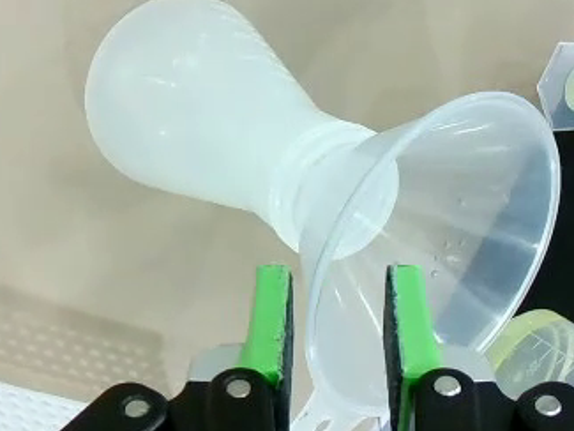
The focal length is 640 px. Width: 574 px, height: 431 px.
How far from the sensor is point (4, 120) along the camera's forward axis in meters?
0.302

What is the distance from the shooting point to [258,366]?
116mm

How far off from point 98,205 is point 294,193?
186mm

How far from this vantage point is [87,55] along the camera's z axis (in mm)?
311

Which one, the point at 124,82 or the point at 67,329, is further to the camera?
the point at 67,329

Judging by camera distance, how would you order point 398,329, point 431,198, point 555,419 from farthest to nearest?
1. point 431,198
2. point 398,329
3. point 555,419

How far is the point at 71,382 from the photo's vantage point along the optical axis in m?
0.381

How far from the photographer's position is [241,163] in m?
0.225

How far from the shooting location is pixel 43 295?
1.148 feet

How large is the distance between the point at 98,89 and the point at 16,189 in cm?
7.0

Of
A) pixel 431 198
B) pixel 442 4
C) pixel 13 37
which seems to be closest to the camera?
pixel 431 198

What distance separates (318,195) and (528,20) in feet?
1.185

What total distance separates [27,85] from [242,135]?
143 mm

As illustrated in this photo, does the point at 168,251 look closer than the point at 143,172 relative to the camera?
No

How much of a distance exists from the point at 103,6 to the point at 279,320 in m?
0.235

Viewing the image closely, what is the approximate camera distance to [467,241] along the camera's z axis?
19.8cm

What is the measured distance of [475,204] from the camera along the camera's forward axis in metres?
0.192

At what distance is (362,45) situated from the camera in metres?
0.392

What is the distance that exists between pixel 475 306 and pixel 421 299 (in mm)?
73

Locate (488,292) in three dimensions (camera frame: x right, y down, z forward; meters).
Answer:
(0.064, 0.025, 0.196)

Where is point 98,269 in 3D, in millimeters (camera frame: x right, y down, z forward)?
(-110, 33, 361)

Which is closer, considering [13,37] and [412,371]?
[412,371]

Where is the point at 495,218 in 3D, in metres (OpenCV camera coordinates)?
(0.065, 0.002, 0.191)
